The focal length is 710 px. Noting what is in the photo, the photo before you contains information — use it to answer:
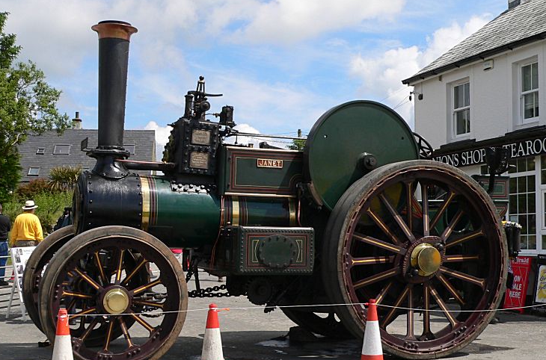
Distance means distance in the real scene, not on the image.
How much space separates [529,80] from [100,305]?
11026 millimetres

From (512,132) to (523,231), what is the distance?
201cm

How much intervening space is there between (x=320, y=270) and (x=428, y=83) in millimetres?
10941

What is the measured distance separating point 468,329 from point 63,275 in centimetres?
405

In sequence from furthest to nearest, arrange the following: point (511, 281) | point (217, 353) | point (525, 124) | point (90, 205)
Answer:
point (525, 124)
point (511, 281)
point (90, 205)
point (217, 353)

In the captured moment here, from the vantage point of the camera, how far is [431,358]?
23.0 feet

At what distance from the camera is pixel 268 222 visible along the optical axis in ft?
23.4

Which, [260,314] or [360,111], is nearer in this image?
[360,111]

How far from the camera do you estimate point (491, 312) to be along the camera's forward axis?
7338 millimetres

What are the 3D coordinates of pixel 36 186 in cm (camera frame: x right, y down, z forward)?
(-1248, 34, 3752)

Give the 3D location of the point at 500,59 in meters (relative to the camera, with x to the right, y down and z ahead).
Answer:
(4.80, -2.55, 14.94)

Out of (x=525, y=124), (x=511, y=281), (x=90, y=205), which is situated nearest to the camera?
(x=90, y=205)

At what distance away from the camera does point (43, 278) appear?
19.9 feet

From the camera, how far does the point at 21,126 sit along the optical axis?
2981 cm

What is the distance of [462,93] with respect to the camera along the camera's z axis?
1629 cm

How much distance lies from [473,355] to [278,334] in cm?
264

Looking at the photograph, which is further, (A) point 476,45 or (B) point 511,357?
(A) point 476,45

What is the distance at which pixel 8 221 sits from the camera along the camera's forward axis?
14501mm

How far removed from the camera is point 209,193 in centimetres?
705

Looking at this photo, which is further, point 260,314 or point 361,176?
point 260,314

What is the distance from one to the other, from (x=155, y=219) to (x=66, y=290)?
3.50 feet

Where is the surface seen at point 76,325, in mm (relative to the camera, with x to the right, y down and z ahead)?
(-2768, 2051, 10021)

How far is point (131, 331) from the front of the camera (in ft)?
29.8
